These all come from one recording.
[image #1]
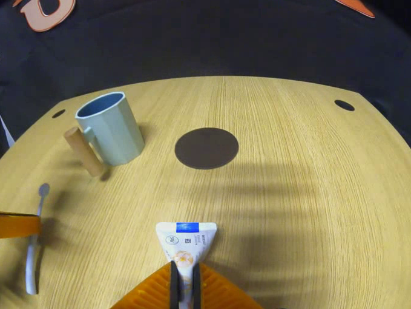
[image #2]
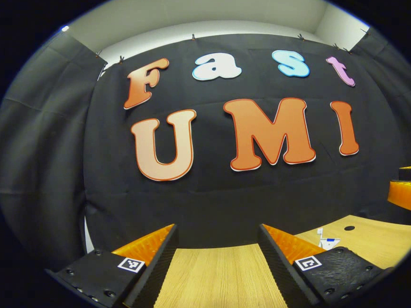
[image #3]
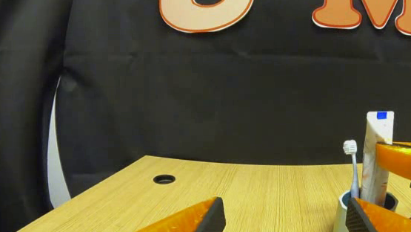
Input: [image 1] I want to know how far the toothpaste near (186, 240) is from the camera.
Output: 0.142 m
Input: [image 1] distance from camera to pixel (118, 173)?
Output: 0.252 m
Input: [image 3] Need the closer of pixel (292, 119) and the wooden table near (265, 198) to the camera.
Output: the wooden table near (265, 198)
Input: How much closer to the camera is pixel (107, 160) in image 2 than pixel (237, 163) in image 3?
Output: 0.136 m
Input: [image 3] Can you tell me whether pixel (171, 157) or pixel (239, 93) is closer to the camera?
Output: pixel (239, 93)
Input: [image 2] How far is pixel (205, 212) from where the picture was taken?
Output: 0.460 m
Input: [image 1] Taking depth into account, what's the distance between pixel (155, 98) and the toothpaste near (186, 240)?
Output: 0.386 m
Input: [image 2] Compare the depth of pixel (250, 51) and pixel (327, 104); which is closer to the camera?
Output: pixel (327, 104)
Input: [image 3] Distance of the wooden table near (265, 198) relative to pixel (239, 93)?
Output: 0.305 m
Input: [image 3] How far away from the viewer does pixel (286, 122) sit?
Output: 0.592 m
